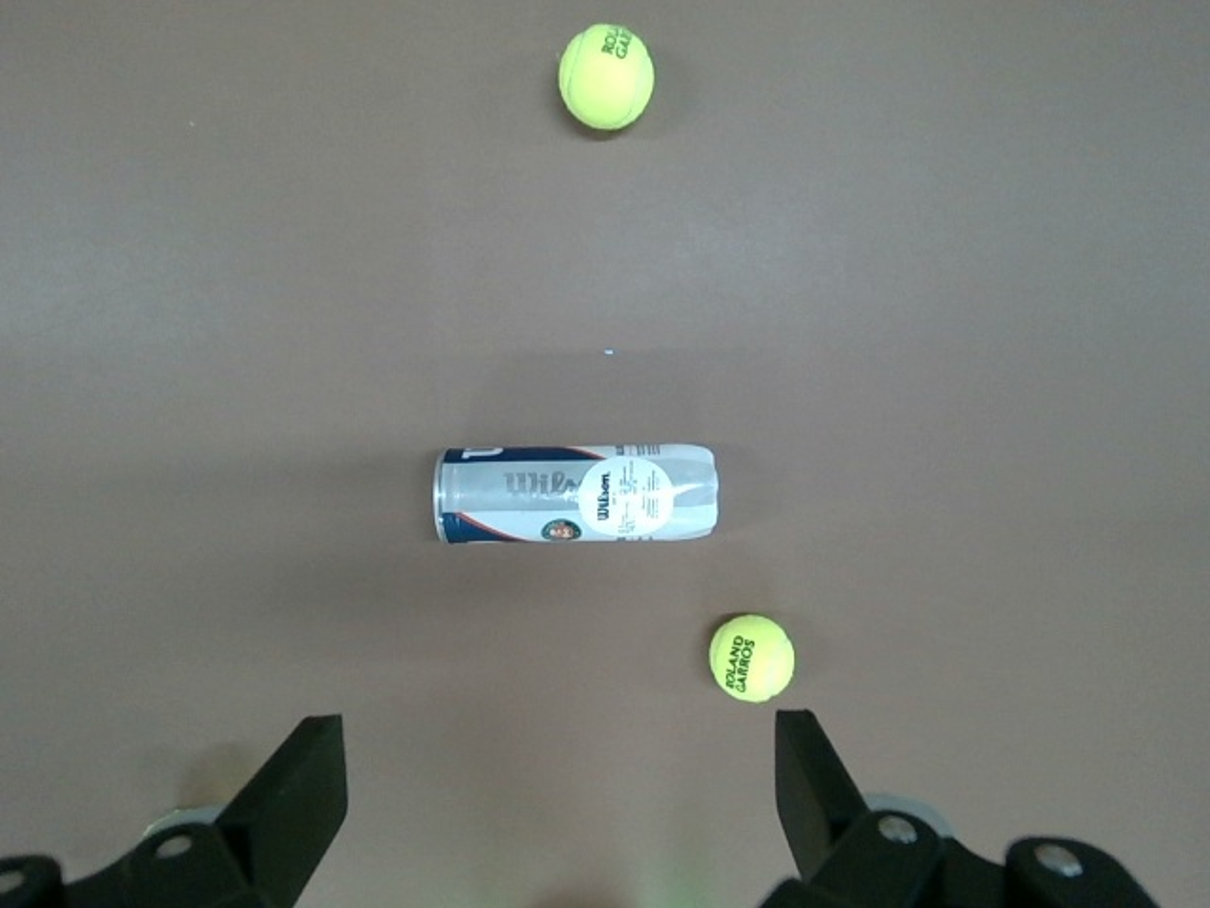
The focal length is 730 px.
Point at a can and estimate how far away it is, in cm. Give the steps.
Location: (577, 494)
Edges: (433, 496), (719, 491)
Apparent size = √((719 - 433)² + (496 - 491)²) = 286 px
Actual size ≈ 21.1 cm
Distance = focal length × actual size / apparent size = 730 × 21.1 / 286 = 53.9 cm
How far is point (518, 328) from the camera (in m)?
0.59
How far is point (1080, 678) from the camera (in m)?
0.65
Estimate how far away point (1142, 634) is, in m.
0.64
